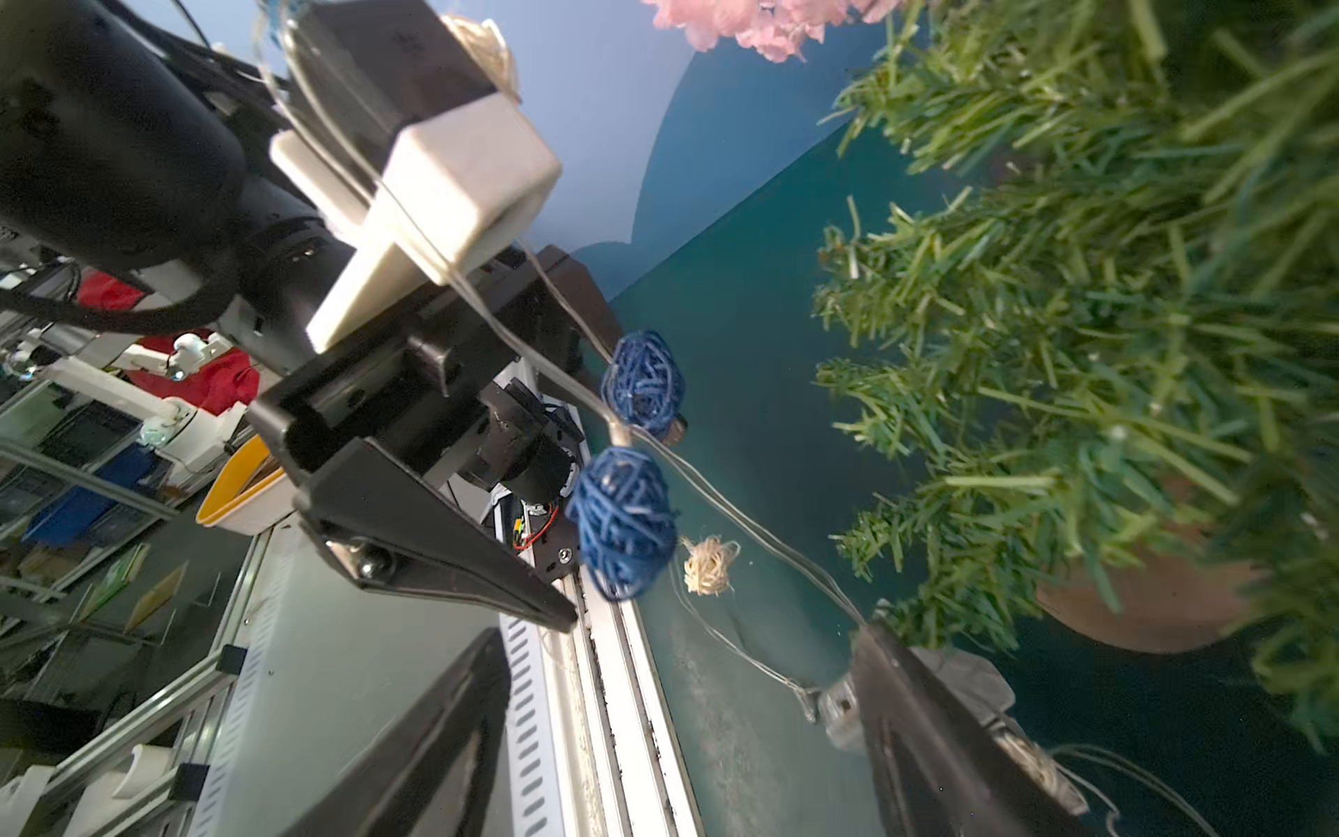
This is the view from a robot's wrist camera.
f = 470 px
> Who's farther from the camera here, the blue woven ornament at (653, 373) or the blue ball at (630, 559)?
the blue woven ornament
> Looking at the blue woven ornament at (653, 373), how wide is it in millimetres? No need to be exact.
26 millimeters
